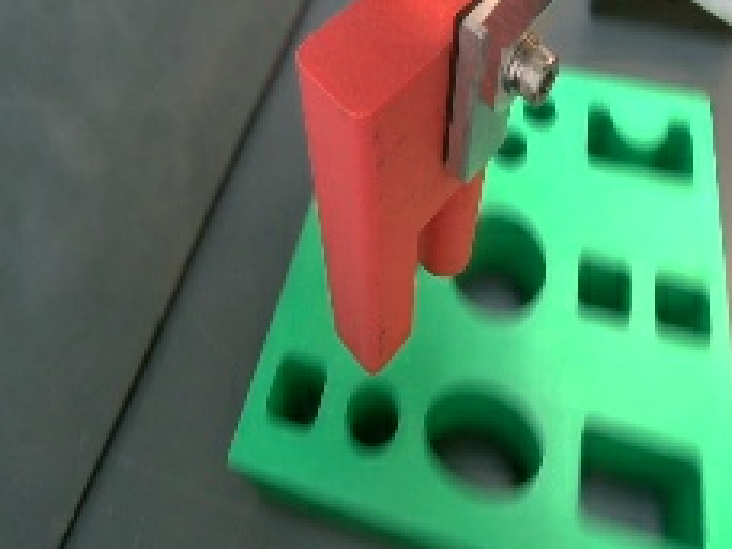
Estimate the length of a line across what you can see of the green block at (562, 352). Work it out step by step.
Physical size ≈ 24.1 cm
Opposite edges: (254, 378), (731, 338)
Size in the image = sqrt((731 - 254)^2 + (378 - 338)^2) = 479 px
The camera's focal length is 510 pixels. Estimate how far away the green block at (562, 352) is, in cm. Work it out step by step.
Depth = focal length * physical size / size in the image = 510 * 24.1 / 479 = 25.7 cm
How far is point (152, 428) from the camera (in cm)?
30.0
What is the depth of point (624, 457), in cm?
24.7
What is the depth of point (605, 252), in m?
0.275
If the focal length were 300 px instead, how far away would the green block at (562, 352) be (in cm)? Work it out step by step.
Depth = focal length * physical size / size in the image = 300 * 24.1 / 479 = 15.1 cm
